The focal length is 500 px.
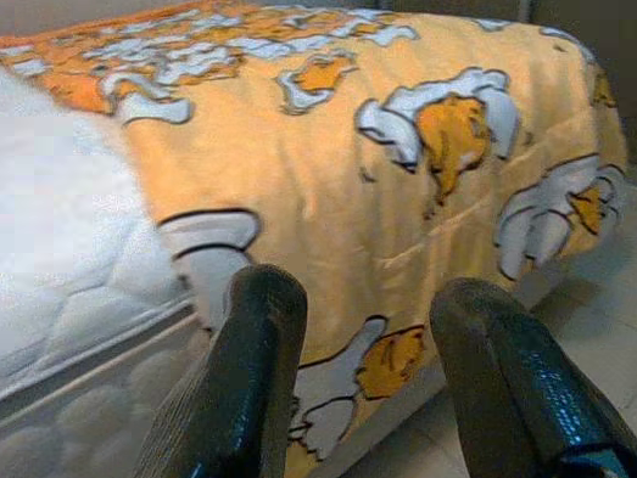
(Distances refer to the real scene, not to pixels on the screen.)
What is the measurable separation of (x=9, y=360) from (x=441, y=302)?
464 millimetres

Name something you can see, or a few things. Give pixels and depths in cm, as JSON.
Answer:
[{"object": "hanging blanket", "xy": [425, 204], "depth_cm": 66.9}]

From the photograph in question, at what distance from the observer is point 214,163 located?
0.578m

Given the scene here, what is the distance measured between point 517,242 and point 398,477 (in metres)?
0.448

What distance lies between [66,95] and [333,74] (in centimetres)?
47.9

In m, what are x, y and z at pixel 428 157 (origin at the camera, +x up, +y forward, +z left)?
(0.110, 0.676, -0.149)

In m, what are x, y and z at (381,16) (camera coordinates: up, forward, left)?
(0.502, 1.131, -0.143)

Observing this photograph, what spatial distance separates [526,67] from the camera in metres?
0.814

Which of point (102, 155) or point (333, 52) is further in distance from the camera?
point (333, 52)

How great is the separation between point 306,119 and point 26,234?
351 millimetres

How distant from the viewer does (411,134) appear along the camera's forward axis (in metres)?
0.675

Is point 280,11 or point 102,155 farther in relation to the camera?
point 280,11

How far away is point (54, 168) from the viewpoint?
0.649m

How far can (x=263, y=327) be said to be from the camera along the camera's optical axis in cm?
7.6

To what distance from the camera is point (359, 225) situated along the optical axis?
0.605m

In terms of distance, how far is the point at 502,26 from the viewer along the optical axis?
0.971m

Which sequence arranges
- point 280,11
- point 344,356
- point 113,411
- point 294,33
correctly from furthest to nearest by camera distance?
point 280,11
point 294,33
point 344,356
point 113,411

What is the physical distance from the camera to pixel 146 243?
51.4cm
